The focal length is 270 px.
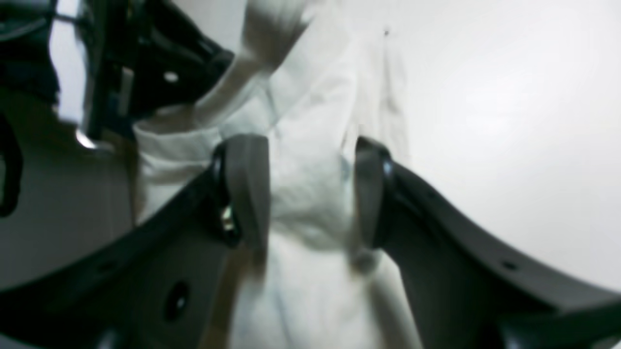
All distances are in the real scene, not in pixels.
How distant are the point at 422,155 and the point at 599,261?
9.6 centimetres

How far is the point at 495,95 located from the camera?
152 mm

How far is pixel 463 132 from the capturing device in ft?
0.510

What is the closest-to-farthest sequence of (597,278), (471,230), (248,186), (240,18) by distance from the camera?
(471,230)
(248,186)
(597,278)
(240,18)

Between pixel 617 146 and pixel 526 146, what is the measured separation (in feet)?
0.125

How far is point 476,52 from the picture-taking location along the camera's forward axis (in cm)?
15.9

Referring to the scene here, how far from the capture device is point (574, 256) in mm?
129

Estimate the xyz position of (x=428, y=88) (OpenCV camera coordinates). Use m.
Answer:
(0.074, -0.054, 0.167)

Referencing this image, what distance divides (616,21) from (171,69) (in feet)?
0.835

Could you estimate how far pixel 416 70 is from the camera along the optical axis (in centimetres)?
17.1

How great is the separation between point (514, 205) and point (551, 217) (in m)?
0.017

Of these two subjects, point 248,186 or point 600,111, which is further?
point 600,111

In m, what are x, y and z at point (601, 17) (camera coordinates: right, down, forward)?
(0.155, -0.084, 0.138)

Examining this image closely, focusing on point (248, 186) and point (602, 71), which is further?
point (602, 71)

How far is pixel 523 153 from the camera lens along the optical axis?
0.143 metres

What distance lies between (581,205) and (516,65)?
0.082 meters

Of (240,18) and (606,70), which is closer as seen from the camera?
(606,70)

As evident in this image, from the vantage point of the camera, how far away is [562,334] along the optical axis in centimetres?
3.8

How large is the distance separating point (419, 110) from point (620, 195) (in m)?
0.105

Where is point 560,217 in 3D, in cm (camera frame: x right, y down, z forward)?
(12.6, 2.2, 13.3)

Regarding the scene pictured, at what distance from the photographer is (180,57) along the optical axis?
0.171 meters

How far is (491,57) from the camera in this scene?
0.511 ft

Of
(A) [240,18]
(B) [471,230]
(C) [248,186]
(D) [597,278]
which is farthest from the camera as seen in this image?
(A) [240,18]
